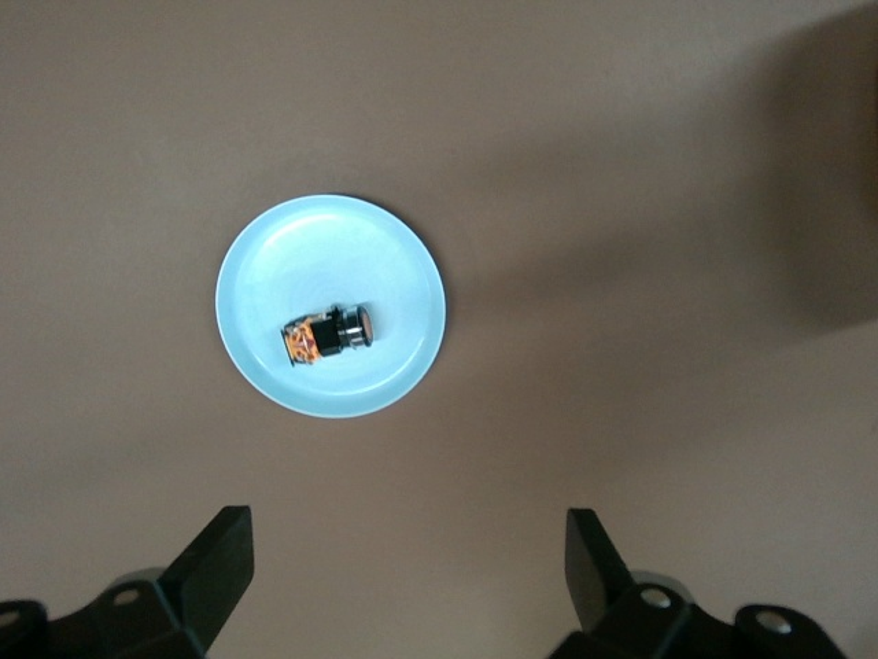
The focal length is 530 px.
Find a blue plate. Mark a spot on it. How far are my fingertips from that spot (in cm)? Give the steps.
Where the fingertips would meet: pixel (409, 536), depth ≈ 16.4 cm
Blue plate: pixel (316, 253), depth ≈ 42.9 cm
Ahead = object depth - fingertip depth = 42.9 - 16.4 = 26.5 cm
Right of the fingertips ≈ -9.2 cm
Down from the fingertips ≈ -12.8 cm
Distance = sqrt(ahead^2 + right^2 + down^2) = sqrt(26.5^2 + (-9.2)^2 + (-12.8)^2) = 30.8 cm
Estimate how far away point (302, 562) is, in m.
0.52
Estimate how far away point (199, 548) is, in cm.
12.4
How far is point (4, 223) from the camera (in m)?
0.42
